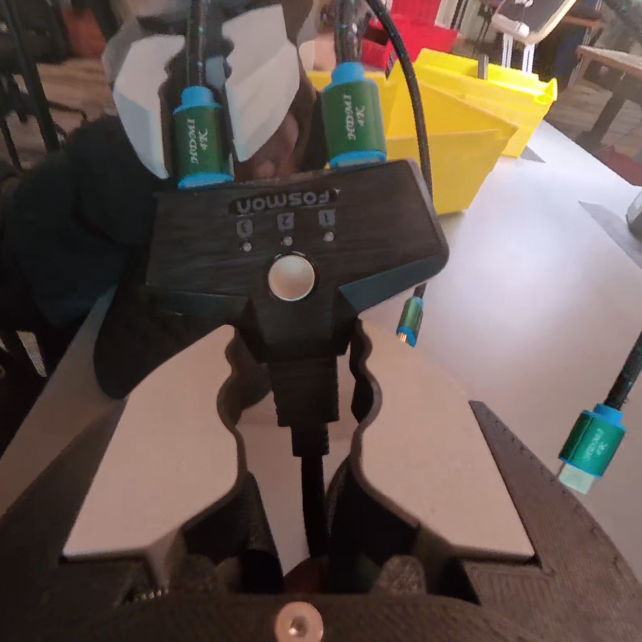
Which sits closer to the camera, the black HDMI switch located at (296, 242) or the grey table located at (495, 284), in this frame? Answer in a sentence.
In this photo, of the black HDMI switch located at (296, 242) and the grey table located at (495, 284), the one closer to the camera is the black HDMI switch.
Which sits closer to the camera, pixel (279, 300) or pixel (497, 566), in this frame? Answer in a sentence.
In this photo, of pixel (279, 300) and pixel (497, 566), the one closer to the camera is pixel (497, 566).
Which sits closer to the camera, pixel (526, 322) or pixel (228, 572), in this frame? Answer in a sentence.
In this photo, of pixel (526, 322) and pixel (228, 572), the one closer to the camera is pixel (228, 572).
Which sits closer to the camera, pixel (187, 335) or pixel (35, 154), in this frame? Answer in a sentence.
In this photo, of pixel (187, 335) and pixel (35, 154), the one closer to the camera is pixel (187, 335).
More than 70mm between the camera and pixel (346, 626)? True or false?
false
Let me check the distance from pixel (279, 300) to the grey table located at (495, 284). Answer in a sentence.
The segment joining pixel (279, 300) and the grey table located at (495, 284) has a length of 357mm.
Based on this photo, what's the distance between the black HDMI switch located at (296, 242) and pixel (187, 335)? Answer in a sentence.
Measured point to point, the black HDMI switch located at (296, 242) and pixel (187, 335) are 172mm apart.
